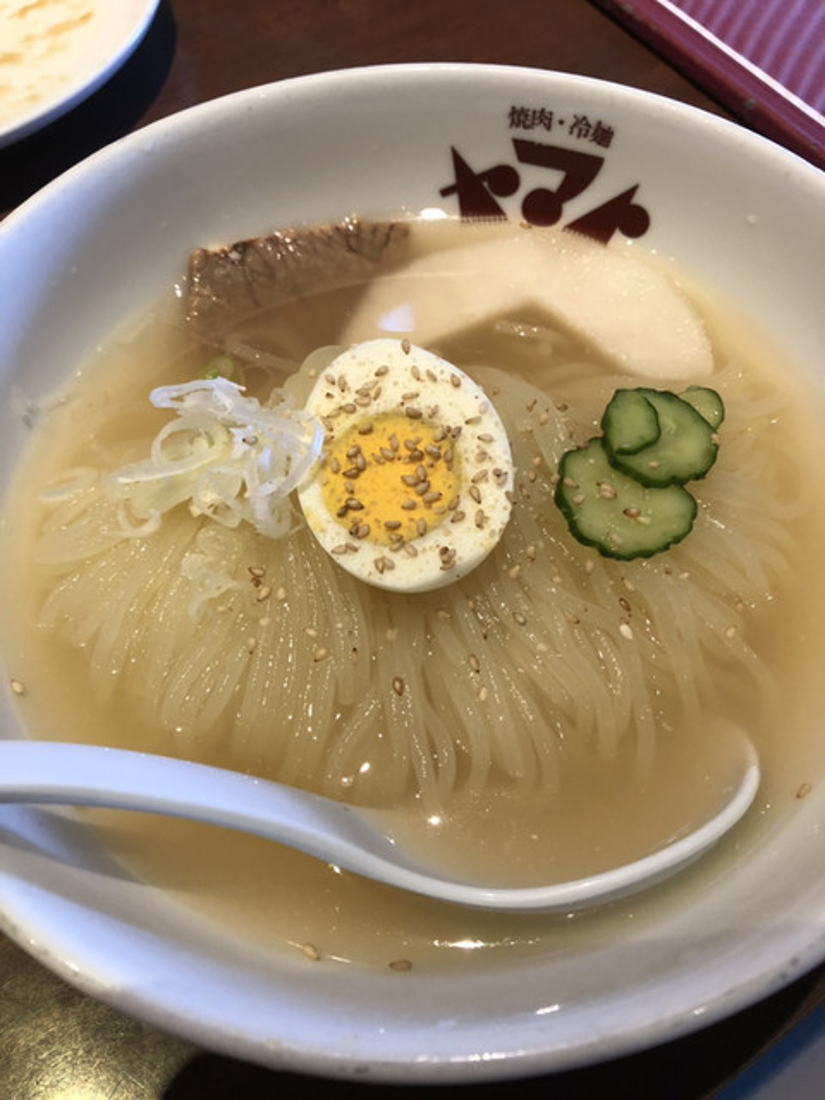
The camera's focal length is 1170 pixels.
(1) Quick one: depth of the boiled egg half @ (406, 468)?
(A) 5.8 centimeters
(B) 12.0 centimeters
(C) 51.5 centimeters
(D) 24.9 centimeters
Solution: (D)
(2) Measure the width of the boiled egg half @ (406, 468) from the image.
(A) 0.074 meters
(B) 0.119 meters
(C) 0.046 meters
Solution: (C)
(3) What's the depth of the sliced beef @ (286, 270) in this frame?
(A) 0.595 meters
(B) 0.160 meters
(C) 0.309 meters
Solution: (C)
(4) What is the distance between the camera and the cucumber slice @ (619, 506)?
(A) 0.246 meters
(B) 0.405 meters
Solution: (A)
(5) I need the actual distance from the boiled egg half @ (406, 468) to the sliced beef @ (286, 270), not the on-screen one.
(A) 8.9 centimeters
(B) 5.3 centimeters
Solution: (A)
